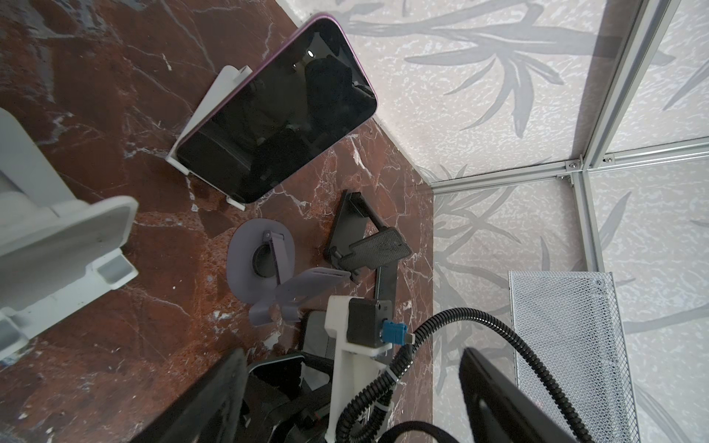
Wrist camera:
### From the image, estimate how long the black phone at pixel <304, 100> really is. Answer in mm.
Around 145 millimeters long.

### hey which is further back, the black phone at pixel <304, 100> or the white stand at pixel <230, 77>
The more distant is the white stand.

